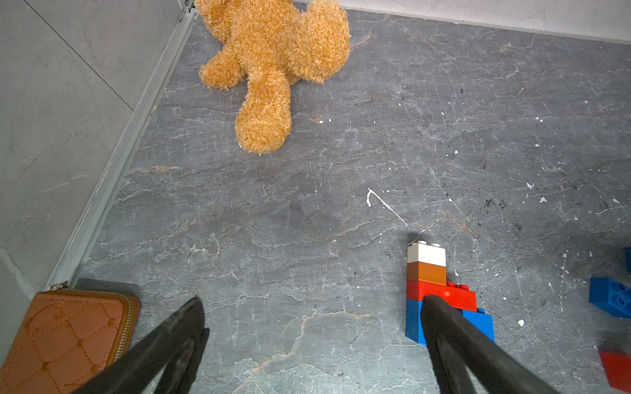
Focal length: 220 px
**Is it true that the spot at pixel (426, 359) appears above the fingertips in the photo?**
no

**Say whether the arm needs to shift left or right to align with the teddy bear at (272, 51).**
left

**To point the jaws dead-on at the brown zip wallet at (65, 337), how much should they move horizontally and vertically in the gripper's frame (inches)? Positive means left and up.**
(9.7, -5.2)

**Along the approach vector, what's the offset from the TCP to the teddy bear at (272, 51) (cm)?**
29.2

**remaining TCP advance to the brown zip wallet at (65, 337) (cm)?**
6.9

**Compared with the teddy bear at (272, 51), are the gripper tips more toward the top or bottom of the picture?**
bottom

